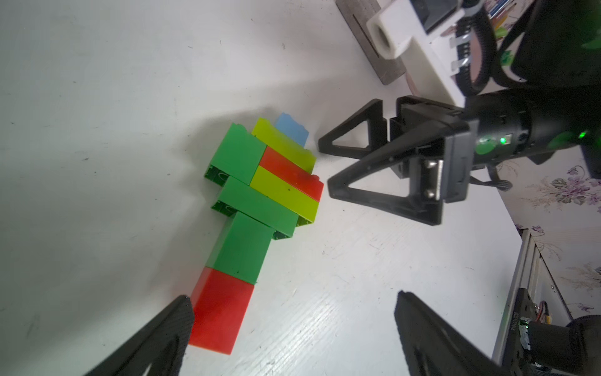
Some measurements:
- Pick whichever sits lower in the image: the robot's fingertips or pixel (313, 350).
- pixel (313, 350)
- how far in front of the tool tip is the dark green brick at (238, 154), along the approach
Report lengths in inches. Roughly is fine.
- 4 inches
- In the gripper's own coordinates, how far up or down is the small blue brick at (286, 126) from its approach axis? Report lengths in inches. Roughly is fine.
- up: 2 inches
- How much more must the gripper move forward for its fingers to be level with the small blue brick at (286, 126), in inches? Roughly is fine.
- 6 inches
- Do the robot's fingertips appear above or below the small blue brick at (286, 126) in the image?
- below
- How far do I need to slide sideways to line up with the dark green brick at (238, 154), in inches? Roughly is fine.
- left: 2 inches
